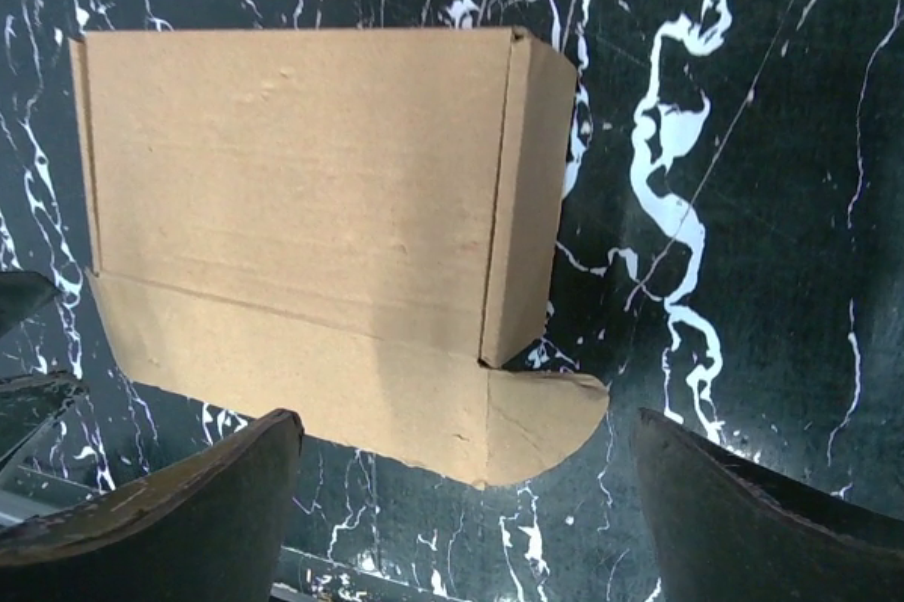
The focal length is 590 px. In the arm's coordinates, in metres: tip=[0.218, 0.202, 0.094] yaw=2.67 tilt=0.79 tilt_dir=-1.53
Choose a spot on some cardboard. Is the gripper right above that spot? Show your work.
Cardboard: pixel (325, 205)
Spot straight below the gripper: (519, 394)
Error right in the picture ≈ -0.064 m
Error up in the picture ≈ 0.056 m
Picture right, in the arm's axes = (cos(yaw), sin(yaw)) = (cos(2.67), sin(2.67)) = (-0.891, 0.454)
Picture up, in the arm's axes = (-sin(yaw), cos(yaw)) = (-0.454, -0.891)
Move = error right · picture right + error up · picture up = -0.064 · (-0.891, 0.454) + 0.056 · (-0.454, -0.891) = (0.032, -0.079) m
Target = tip + move = (0.218, 0.202) + (0.032, -0.079) = (0.250, 0.123) m
Distance to move = √(0.032² + (-0.079)²) = 0.085 m
Lined up (within 0.02 m)? 0.085 ≥ 0.02, so no
